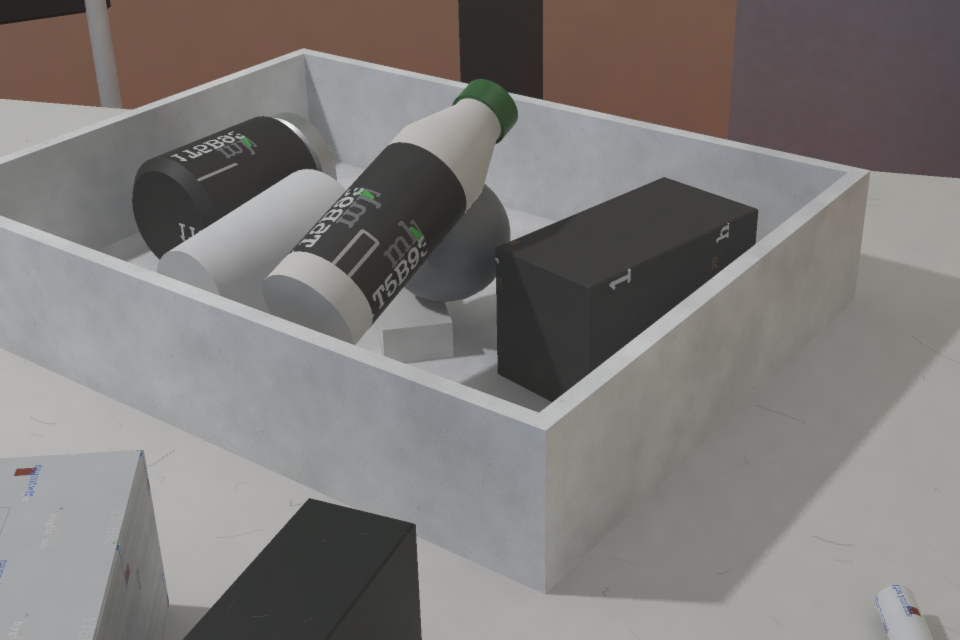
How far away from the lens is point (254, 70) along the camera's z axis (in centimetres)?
86.4

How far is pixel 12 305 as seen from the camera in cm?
67.5

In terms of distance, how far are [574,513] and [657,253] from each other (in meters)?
0.15

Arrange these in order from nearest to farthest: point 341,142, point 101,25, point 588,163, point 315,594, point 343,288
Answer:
point 315,594
point 343,288
point 588,163
point 341,142
point 101,25

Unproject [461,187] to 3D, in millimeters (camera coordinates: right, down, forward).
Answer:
(-8, -60, 609)

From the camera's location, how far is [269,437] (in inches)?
23.08

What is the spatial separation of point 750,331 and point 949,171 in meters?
1.51

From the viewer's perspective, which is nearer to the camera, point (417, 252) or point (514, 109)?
point (417, 252)

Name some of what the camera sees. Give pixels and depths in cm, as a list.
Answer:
- bottle (391, 217): 58.3 cm

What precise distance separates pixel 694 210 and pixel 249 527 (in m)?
0.27

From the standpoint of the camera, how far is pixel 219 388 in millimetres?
594

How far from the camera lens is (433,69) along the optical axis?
3.80 metres

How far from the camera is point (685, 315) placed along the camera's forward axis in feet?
1.83

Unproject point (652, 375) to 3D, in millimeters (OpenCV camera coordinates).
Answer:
(70, 23, 543)

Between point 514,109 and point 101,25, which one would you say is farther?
point 101,25

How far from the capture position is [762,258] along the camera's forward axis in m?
0.60

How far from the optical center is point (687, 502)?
1.863 feet

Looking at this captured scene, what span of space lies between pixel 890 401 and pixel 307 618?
344 millimetres
